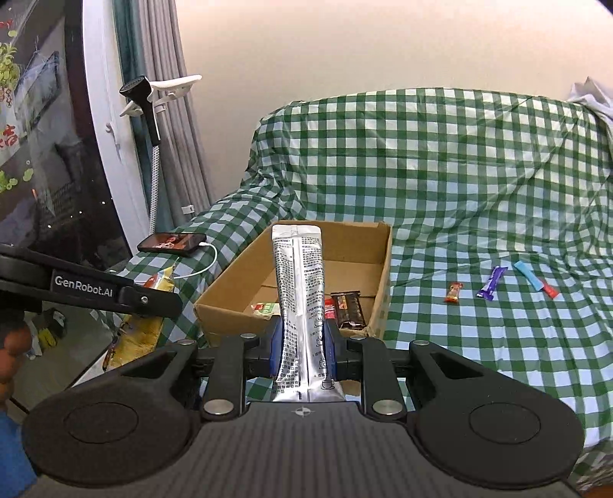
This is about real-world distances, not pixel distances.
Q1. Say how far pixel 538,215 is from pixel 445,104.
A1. 16.3 inches

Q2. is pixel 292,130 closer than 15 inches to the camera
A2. no

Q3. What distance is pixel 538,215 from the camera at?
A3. 24.0 inches

